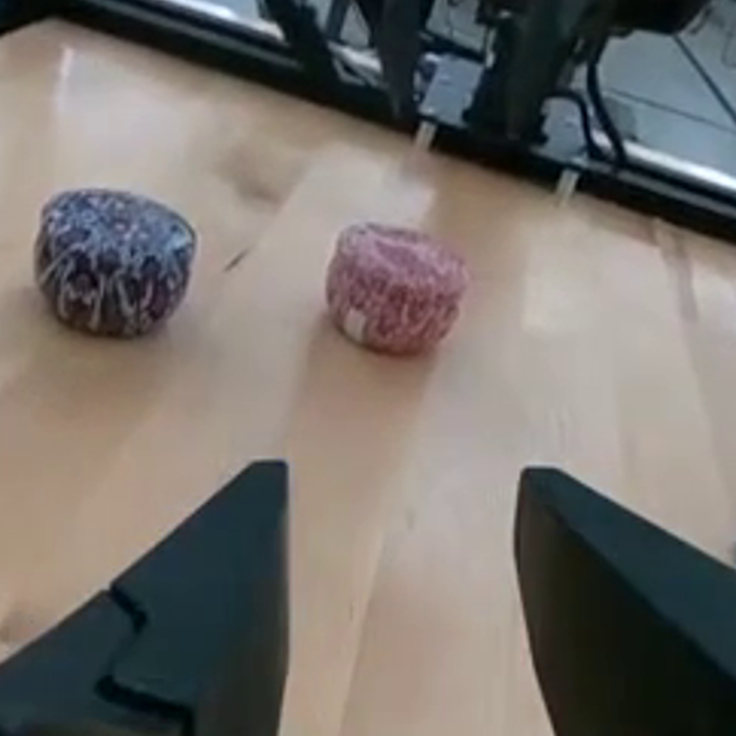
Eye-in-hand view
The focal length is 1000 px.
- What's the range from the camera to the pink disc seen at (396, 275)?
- 0.423 m
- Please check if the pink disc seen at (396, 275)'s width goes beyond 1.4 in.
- Yep
